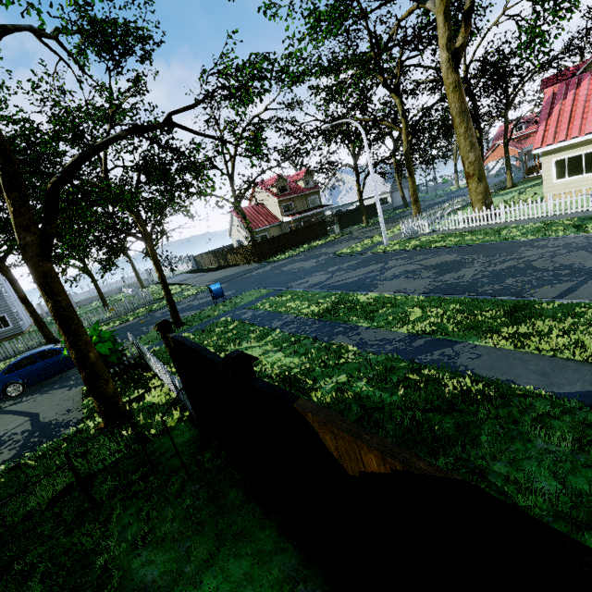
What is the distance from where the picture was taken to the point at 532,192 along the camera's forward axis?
2406 cm

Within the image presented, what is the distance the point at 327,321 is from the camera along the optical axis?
1036 cm

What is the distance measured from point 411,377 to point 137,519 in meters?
5.12

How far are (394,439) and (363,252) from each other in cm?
1818

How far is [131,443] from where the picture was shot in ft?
21.2

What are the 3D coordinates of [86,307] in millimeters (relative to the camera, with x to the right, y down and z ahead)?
(-25968, 1433, 36688)

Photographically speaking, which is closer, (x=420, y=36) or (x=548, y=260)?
(x=548, y=260)

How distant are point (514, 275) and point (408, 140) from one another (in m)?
21.5

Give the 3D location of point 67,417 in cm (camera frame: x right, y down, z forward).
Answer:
(-667, 356, 866)

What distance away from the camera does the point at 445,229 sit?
19984 millimetres

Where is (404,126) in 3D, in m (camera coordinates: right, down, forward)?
(9.67, -15.11, 26.34)

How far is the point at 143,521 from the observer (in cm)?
447

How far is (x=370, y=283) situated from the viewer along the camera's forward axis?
44.8 feet

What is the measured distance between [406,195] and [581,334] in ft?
162

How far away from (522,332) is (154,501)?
7.90m

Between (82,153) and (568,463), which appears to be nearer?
(568,463)

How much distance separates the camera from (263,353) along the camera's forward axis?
916 centimetres

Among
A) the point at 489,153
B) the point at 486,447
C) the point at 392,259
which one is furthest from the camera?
the point at 489,153

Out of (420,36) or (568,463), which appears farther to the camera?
(420,36)

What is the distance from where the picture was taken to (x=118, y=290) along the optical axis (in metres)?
43.6

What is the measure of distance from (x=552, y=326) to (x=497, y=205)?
20840 mm

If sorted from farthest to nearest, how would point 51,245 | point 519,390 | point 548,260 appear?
1. point 548,260
2. point 51,245
3. point 519,390

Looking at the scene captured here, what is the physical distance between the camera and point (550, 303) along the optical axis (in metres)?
7.41
